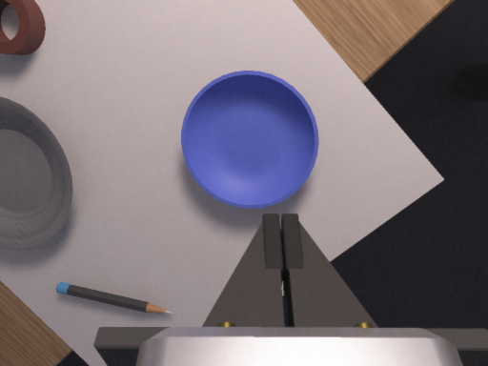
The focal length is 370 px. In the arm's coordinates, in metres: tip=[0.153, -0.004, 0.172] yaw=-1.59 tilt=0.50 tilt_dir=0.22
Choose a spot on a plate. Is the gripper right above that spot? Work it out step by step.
Plate: at (30, 179)
Spot straight below the gripper: (292, 148)
Error right in the image ~ -0.243 m
Error up in the image ~ -0.036 m
Image right, in the arm's axes = (cos(yaw), sin(yaw)) = (cos(-1.59), sin(-1.59)) = (-0.019, -1.000)
Image up, in the arm's axes = (-sin(yaw), cos(yaw)) = (1.000, -0.019)
Move = error right * image right + error up * image up = -0.243 * (-0.019, -1.000) + (-0.036) * (1.000, -0.019) = (-0.031, 0.244) m
Target = tip + move = (0.153, -0.004) + (-0.031, 0.244) = (0.122, 0.240) m
Distance to move = sqrt((-0.031)**2 + 0.244**2) = 0.246 m
Lined up (within 0.02 m)? 0.246 >= 0.02, so no
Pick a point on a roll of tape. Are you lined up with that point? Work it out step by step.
Roll of tape: at (27, 30)
Spot straight below the gripper: (292, 148)
Error right in the image ~ -0.213 m
Error up in the image ~ 0.093 m
Image right, in the arm's axes = (cos(yaw), sin(yaw)) = (cos(-1.59), sin(-1.59)) = (-0.019, -1.000)
Image up, in the arm's axes = (-sin(yaw), cos(yaw)) = (1.000, -0.019)
Move = error right * image right + error up * image up = -0.213 * (-0.019, -1.000) + 0.093 * (1.000, -0.019) = (0.097, 0.211) m
Target = tip + move = (0.153, -0.004) + (0.097, 0.211) = (0.250, 0.207) m
Distance to move = sqrt(0.097**2 + 0.211**2) = 0.232 m
Lined up (within 0.02 m)? 0.232 >= 0.02, so no
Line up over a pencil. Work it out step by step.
Pencil: at (109, 298)
Spot straight below the gripper: (292, 148)
Error right in the image ~ -0.175 m
Error up in the image ~ -0.153 m
Image right, in the arm's axes = (cos(yaw), sin(yaw)) = (cos(-1.59), sin(-1.59)) = (-0.019, -1.000)
Image up, in the arm's axes = (-sin(yaw), cos(yaw)) = (1.000, -0.019)
Move = error right * image right + error up * image up = -0.175 * (-0.019, -1.000) + (-0.153) * (1.000, -0.019) = (-0.150, 0.178) m
Target = tip + move = (0.153, -0.004) + (-0.150, 0.178) = (0.003, 0.174) m
Distance to move = sqrt((-0.150)**2 + 0.178**2) = 0.233 m
Lined up before the move (within 0.02 m)? 0.233 >= 0.02, so no
